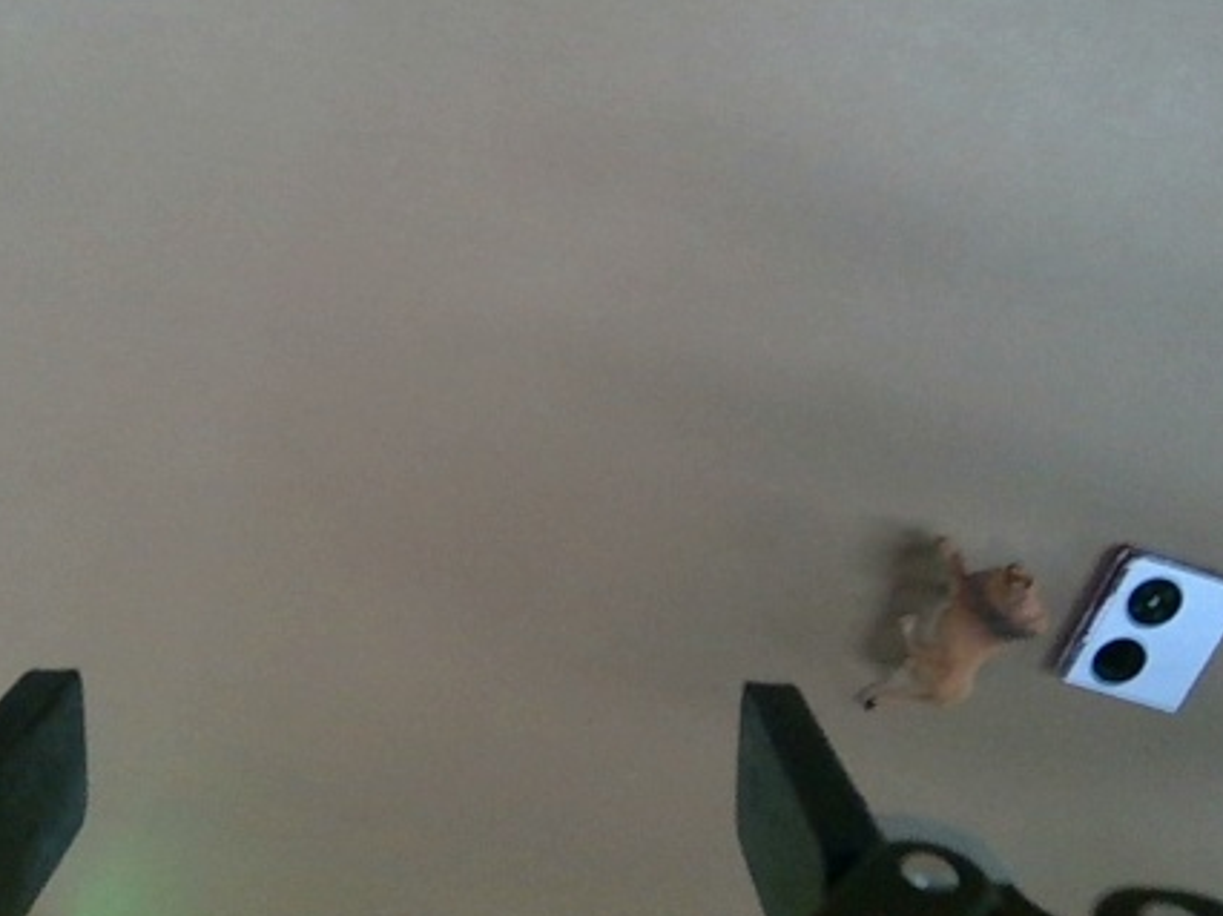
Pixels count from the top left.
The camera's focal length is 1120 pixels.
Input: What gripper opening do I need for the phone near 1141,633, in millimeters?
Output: Around 83 millimeters, I'd say.
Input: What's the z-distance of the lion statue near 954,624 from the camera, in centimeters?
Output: It's 57.8 centimeters away.
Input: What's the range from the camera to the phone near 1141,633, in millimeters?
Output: 616 millimeters.
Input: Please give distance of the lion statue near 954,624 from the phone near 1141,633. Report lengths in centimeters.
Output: Approximately 12.8 centimeters.
